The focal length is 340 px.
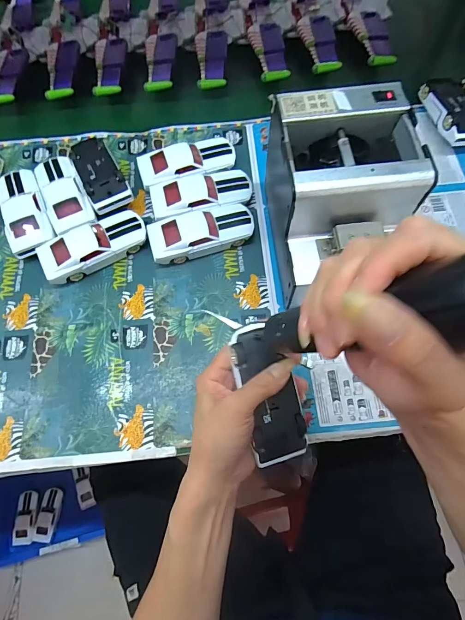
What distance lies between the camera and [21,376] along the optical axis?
15.23 inches

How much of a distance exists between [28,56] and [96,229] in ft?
1.219

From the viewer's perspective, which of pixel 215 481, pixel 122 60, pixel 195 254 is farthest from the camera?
pixel 122 60

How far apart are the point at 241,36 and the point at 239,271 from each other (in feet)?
1.360

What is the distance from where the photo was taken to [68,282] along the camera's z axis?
0.423 meters

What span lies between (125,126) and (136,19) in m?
0.180

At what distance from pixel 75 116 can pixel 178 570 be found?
62.9 centimetres

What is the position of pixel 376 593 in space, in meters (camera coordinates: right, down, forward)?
(0.195, 0.382, 0.456)

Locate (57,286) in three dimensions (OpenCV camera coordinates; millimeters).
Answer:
(-217, -30, 420)

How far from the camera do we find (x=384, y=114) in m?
0.324

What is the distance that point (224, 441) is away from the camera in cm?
27.9

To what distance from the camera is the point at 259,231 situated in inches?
17.47

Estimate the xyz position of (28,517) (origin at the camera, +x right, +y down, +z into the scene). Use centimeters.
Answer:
(-58.7, 59.7, 97.2)

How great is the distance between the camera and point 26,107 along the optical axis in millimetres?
563

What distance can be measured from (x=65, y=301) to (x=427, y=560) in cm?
58.3

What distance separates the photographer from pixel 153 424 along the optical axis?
0.365m

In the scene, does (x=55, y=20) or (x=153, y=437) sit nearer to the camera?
(x=153, y=437)

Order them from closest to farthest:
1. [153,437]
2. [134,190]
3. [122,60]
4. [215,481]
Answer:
[215,481], [153,437], [134,190], [122,60]

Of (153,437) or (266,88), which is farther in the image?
(266,88)

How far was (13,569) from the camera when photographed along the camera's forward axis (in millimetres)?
935

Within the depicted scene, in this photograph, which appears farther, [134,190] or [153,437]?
[134,190]

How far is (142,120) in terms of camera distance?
0.575 meters

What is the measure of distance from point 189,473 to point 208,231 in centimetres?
26.2
